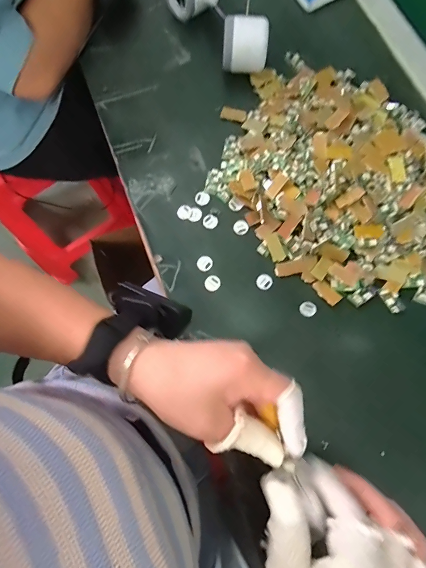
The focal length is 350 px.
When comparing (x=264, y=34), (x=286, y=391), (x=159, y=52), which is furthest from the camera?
(x=159, y=52)

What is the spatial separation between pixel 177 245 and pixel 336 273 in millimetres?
181

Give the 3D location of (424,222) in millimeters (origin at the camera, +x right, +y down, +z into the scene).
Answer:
(241, -70, 395)

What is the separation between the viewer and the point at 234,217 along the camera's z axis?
1.343 feet

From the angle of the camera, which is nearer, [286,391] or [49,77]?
[286,391]

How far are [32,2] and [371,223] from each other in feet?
1.567

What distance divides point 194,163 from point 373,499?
0.378 meters

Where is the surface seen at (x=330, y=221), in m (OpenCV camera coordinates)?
(0.135, -0.072, 0.396)

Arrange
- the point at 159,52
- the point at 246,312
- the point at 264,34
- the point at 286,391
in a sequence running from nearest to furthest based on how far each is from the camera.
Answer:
the point at 286,391
the point at 246,312
the point at 264,34
the point at 159,52

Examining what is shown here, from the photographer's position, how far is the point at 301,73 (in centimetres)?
46.7

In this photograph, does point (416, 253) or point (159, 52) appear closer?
point (416, 253)

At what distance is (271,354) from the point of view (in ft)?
1.205

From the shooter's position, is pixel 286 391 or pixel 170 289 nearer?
pixel 286 391

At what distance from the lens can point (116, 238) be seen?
1025 millimetres

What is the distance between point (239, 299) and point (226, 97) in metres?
0.286

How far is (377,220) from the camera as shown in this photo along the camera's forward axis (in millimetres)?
391

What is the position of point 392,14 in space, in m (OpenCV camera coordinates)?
(0.265, -0.399, 0.513)

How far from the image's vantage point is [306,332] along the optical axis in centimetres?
36.6

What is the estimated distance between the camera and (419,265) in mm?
382

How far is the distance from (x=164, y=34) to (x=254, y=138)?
22.1 centimetres

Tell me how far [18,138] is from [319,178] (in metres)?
0.548

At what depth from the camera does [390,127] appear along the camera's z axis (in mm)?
425

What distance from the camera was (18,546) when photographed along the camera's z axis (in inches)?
6.80
